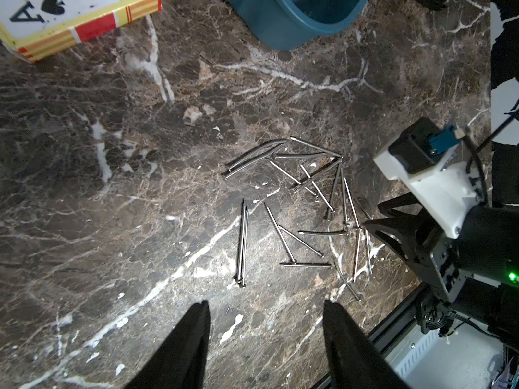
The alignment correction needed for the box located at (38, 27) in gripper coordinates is 12.9 centimeters to the left and 10.9 centimeters up.
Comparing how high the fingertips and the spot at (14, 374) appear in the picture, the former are higher.
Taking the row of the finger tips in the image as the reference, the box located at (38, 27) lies above it.
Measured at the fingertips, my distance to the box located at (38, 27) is 18.9 centimeters.
